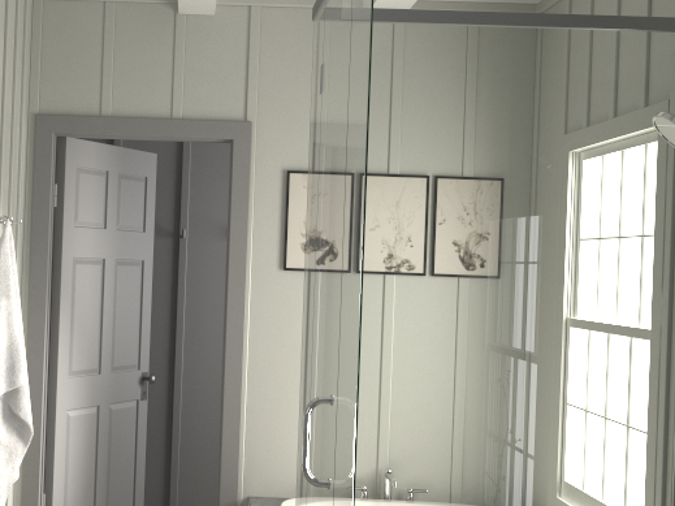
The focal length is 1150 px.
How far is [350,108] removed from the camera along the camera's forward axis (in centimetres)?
275

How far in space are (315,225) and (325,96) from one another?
1.27 feet

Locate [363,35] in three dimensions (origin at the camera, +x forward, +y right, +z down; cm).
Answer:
(259, 6, -48)

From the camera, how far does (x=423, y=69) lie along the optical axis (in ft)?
8.22

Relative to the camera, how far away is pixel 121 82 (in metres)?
5.26

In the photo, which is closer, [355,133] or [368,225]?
[368,225]

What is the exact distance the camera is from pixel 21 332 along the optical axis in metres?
4.36

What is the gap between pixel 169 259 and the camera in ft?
21.6

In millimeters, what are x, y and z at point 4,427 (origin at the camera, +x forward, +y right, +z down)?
(4351, -1292, 683)

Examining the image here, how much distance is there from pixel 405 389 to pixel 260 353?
289 centimetres

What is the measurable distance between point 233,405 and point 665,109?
123 inches

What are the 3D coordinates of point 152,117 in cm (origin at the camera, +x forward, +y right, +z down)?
(528, -85, -63)

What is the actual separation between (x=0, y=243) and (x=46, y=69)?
122cm

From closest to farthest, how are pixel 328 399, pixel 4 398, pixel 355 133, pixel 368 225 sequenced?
pixel 368 225 < pixel 355 133 < pixel 328 399 < pixel 4 398

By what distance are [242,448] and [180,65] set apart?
5.89 ft

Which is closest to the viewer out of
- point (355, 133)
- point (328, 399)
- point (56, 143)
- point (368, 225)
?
point (368, 225)

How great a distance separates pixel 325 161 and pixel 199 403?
11.9ft

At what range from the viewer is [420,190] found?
8.21 ft

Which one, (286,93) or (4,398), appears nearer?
(4,398)

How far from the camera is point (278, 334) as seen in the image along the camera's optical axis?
210 inches

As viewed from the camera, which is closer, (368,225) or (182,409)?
(368,225)

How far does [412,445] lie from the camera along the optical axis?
98.2 inches

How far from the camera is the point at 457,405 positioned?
2.51 metres
